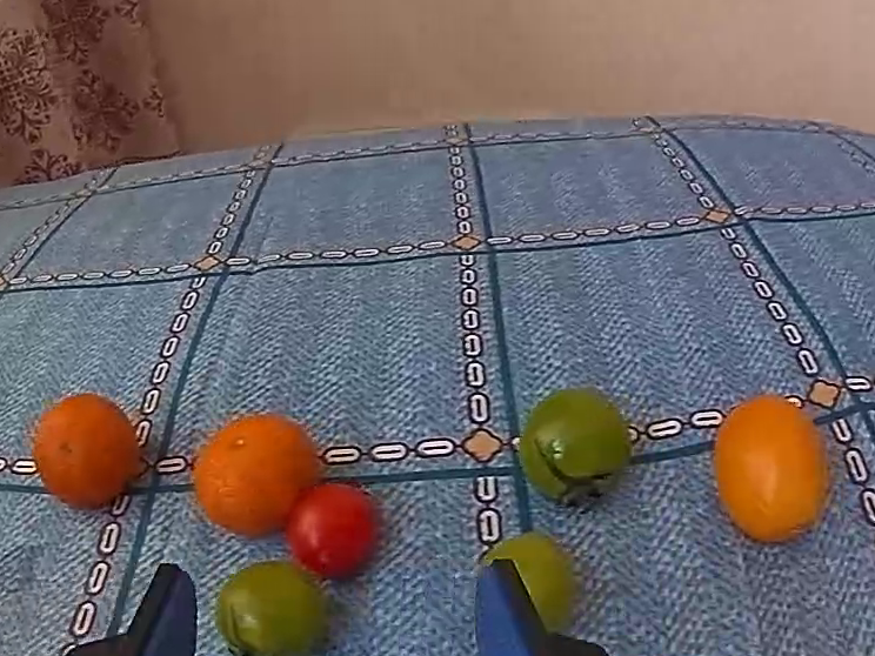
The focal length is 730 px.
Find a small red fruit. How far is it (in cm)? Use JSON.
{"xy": [334, 528], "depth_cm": 20.1}
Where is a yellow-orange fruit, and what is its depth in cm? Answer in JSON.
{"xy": [769, 467], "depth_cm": 17.5}
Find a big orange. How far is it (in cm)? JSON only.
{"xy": [258, 473], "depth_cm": 21.1}
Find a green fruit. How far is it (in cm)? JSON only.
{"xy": [273, 614], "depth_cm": 18.0}
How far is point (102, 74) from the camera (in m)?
0.97
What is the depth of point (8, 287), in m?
0.36
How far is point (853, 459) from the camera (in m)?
0.19
